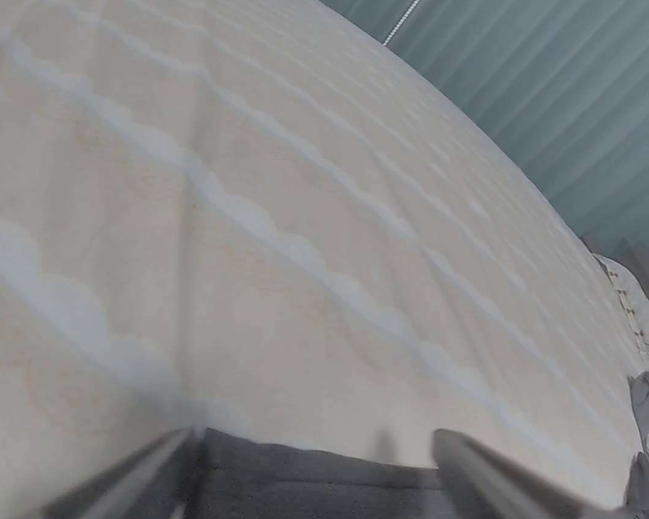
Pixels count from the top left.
Let me know the depth of the point at (482, 252).

Around 26.2 centimetres.

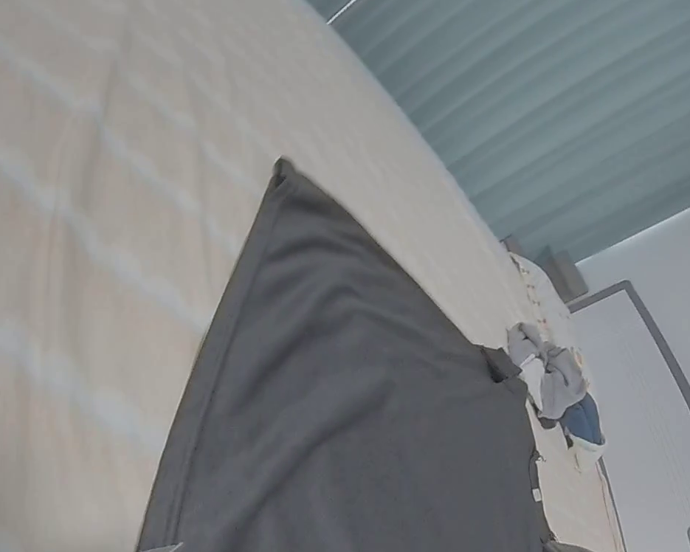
Let me know the depth of the point at (207, 194).

Around 28.2 centimetres.

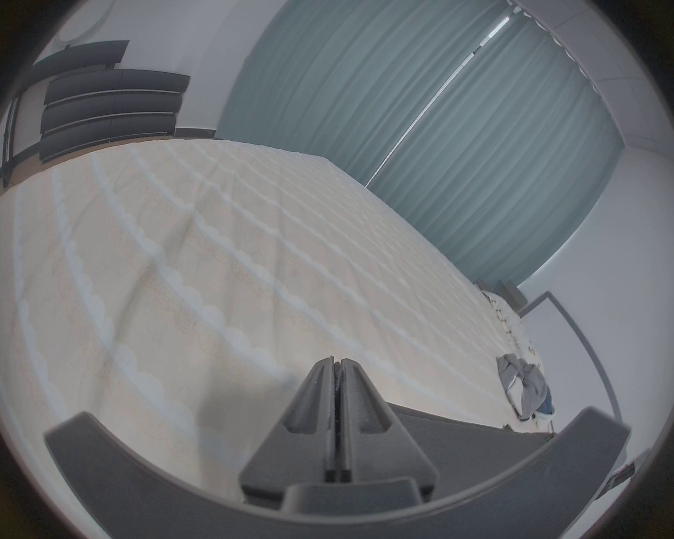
Let me know the depth of the point at (240, 225).

Around 23.3 centimetres.

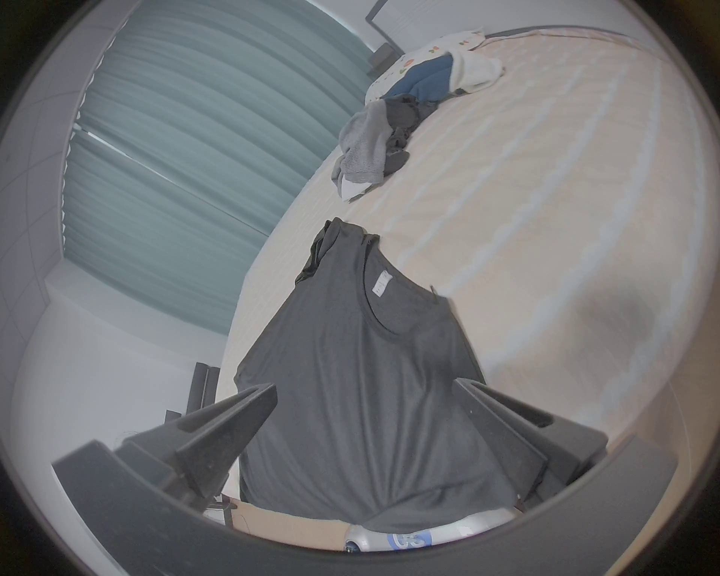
Let me know the depth of the point at (424, 235).

Around 22.9 centimetres.

